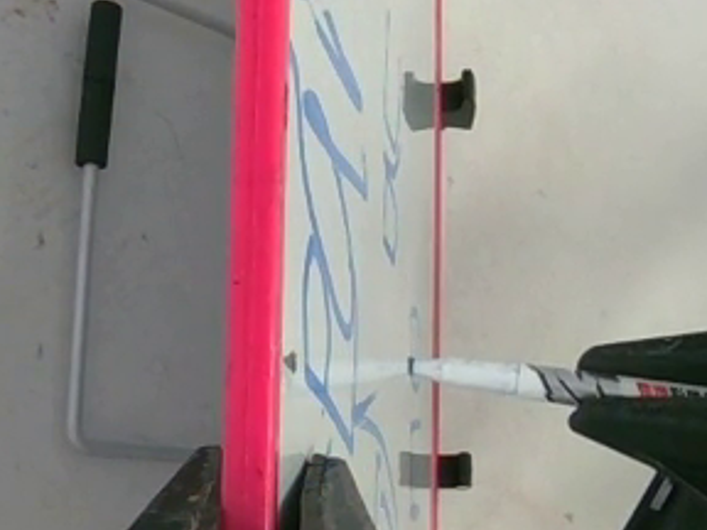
[INFO] proximity winner the short black sleeve located at (101,62) vs the surface at (494,357): short black sleeve located at (101,62)
[INFO] nearer of the surface at (320,96) and the whiteboard located at (263,123): whiteboard located at (263,123)
[INFO] farther one between the surface at (659,170) and the surface at (197,496): surface at (659,170)
[INFO] the surface at (678,77) distance from viewpoint (centimetres): 63.7
[INFO] the surface at (443,197) distance to camera (centimetres): 45.3
[INFO] depth at the surface at (509,472) (centimetres): 47.6
[INFO] Distance (the whiteboard located at (263,123), the short black sleeve located at (101,62)) (centimetres): 23.9
